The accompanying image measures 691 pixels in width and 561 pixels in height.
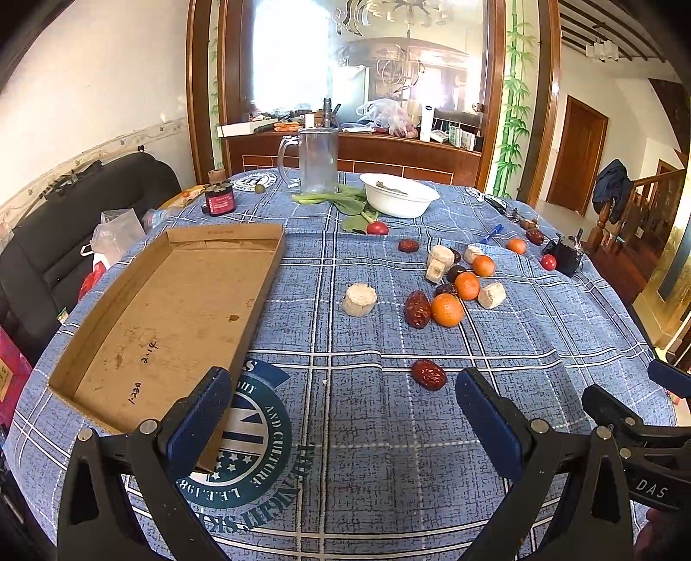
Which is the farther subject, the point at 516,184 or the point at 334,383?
the point at 516,184

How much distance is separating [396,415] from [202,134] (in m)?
1.639

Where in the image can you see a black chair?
(65, 225)

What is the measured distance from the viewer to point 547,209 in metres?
2.978

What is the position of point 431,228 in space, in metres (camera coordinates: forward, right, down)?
(0.438, 0.152, -0.109)

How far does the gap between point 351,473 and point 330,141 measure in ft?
1.673

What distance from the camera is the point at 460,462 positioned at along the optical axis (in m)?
0.153

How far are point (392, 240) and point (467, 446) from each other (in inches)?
11.51

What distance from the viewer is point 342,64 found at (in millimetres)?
887

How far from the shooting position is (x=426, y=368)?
0.671 feet

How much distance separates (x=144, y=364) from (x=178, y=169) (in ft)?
5.122

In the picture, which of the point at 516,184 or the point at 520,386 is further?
the point at 516,184

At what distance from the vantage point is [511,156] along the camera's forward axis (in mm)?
899

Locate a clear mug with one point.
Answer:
(318, 160)

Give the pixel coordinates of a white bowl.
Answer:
(400, 194)

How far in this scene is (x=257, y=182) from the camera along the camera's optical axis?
1.954 feet

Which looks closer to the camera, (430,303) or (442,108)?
(430,303)

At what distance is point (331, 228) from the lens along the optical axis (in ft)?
1.333

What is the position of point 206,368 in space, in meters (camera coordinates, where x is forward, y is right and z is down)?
(0.206, -0.123, 0.070)

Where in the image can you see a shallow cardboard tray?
(173,311)

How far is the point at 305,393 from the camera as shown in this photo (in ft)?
0.660
